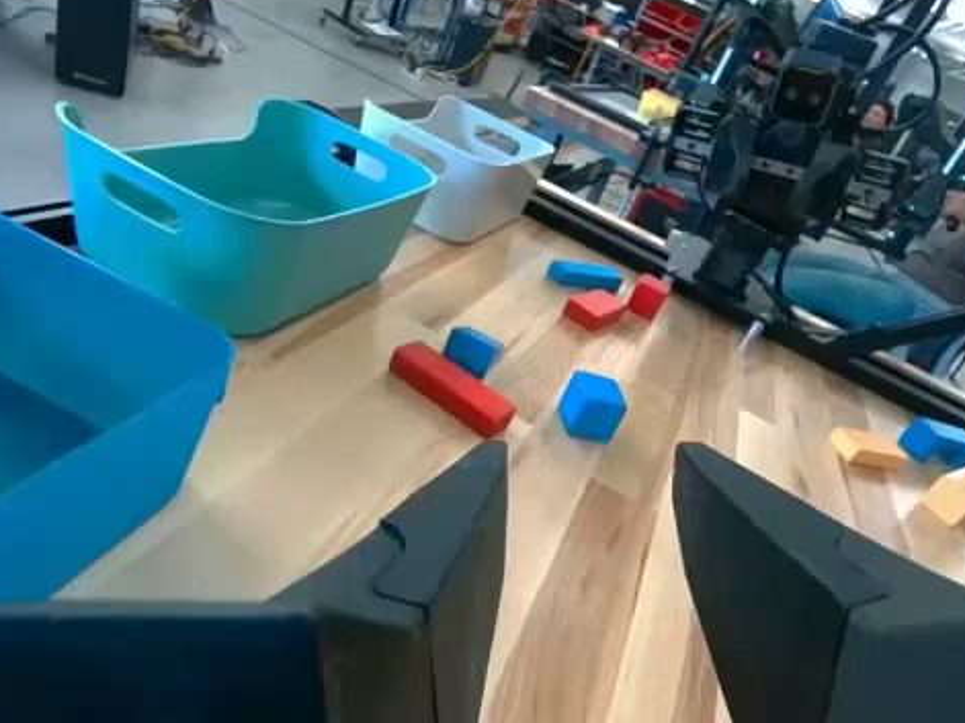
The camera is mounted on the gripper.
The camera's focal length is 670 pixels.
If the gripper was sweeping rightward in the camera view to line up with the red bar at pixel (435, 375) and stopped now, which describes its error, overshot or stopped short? Overshot
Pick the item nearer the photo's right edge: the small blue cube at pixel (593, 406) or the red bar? The small blue cube
